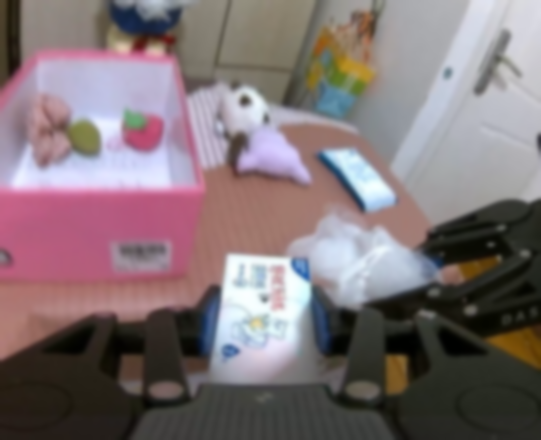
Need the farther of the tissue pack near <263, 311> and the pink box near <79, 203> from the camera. The pink box.
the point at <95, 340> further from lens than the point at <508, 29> No.
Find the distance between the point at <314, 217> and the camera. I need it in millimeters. 426 millimeters.
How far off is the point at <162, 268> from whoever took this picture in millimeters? 277 millimeters.
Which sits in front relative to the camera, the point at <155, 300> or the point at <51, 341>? The point at <51, 341>.
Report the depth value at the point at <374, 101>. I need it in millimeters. 942 millimeters.
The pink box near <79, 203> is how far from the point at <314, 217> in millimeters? 293 millimeters.
